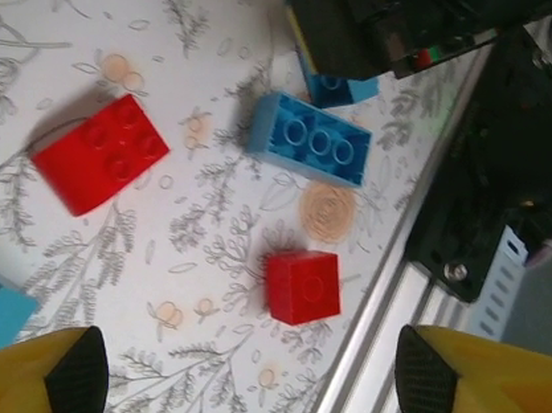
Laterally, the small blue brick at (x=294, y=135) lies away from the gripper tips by 2.4 centimeters to the right.
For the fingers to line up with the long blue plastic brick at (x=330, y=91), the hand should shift 4.6 centimeters to the right.
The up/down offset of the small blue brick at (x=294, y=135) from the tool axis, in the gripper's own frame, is 3.0 centimeters down.
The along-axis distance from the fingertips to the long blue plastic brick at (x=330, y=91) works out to 20.0 centimeters.
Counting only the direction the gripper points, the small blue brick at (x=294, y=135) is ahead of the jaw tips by 17.1 centimeters.
